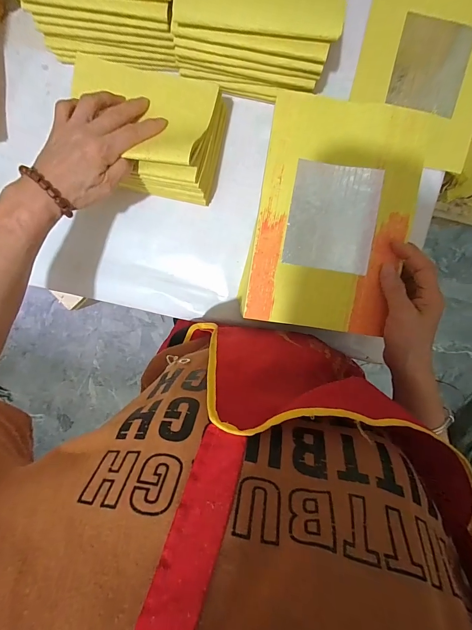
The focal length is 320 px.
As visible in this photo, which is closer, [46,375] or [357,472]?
[357,472]

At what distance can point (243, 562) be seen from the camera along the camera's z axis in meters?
0.142

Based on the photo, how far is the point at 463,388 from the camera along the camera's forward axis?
4.566 feet

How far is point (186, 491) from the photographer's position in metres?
0.162

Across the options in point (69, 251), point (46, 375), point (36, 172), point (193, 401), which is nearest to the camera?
point (193, 401)

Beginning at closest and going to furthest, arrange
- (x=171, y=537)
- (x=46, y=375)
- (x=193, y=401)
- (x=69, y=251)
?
(x=171, y=537), (x=193, y=401), (x=69, y=251), (x=46, y=375)

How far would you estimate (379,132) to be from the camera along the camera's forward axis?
312mm

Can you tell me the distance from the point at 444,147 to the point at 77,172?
440 mm

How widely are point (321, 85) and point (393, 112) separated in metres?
0.146

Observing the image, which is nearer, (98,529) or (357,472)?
(98,529)

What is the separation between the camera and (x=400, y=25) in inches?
15.31

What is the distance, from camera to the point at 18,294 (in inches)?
12.25

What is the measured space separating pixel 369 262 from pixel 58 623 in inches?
13.34

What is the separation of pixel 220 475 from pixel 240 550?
3.4 cm

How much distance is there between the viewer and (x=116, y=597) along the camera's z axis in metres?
0.132

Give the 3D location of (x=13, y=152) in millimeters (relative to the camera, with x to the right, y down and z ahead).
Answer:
(-305, -223, 435)

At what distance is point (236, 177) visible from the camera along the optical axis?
413 millimetres

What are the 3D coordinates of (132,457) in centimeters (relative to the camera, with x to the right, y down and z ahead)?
(-5.9, 8.1, 18.1)

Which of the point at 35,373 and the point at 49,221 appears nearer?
the point at 49,221

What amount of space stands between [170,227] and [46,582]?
0.379 meters

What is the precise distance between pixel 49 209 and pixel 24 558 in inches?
10.86

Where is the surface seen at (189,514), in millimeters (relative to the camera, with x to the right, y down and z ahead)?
(-22, 96, 153)

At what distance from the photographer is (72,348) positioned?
1403mm
